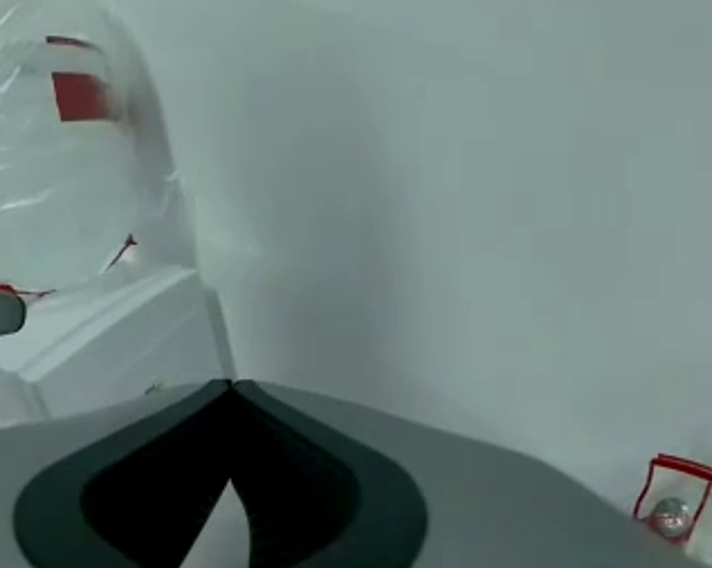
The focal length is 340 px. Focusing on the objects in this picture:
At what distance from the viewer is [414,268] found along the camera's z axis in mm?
435

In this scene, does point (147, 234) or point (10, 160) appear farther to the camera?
point (147, 234)

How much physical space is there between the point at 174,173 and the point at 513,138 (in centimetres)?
42.8

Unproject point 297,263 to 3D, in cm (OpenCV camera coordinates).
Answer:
(-7.5, -2.6, 44.2)

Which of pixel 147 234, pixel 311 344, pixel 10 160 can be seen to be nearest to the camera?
pixel 10 160

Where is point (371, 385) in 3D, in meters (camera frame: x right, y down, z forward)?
(0.026, 0.147, 0.514)

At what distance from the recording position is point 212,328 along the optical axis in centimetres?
45.2

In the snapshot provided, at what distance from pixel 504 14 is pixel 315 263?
368mm

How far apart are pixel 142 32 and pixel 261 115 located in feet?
0.722

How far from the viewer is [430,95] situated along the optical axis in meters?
0.350

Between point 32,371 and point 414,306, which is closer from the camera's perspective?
point 32,371

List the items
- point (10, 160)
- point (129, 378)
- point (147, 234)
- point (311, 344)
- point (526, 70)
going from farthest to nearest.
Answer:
1. point (311, 344)
2. point (147, 234)
3. point (526, 70)
4. point (129, 378)
5. point (10, 160)

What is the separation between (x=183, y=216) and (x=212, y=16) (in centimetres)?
27.5

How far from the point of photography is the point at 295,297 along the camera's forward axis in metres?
0.463

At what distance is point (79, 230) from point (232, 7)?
1.072 ft

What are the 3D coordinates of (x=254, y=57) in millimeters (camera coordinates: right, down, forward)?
(-107, -270, 334)

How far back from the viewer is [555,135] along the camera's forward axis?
0.360 metres

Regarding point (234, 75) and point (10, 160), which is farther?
point (234, 75)

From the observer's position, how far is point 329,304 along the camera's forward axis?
1.520ft

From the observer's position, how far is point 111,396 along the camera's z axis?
0.272m

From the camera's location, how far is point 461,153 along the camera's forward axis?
37.5cm

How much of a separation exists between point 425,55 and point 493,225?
0.207 m

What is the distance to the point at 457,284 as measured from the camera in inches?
17.30
